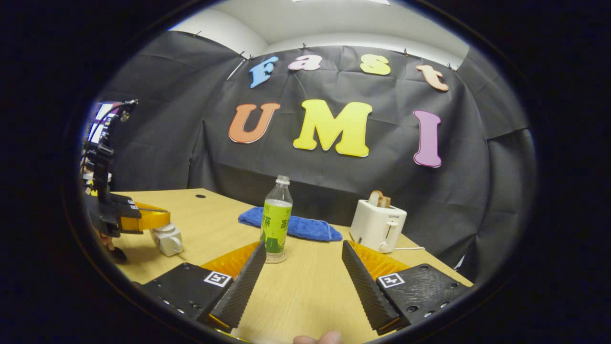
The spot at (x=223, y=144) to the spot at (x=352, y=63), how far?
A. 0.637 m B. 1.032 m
B.
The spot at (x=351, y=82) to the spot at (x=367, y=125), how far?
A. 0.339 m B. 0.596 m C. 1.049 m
A.
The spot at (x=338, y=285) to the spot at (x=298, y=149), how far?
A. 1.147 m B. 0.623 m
B.
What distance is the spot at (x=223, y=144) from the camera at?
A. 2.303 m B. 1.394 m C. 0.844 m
C.
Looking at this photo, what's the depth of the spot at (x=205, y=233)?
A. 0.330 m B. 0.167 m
A.
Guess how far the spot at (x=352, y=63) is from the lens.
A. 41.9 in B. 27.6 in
B.
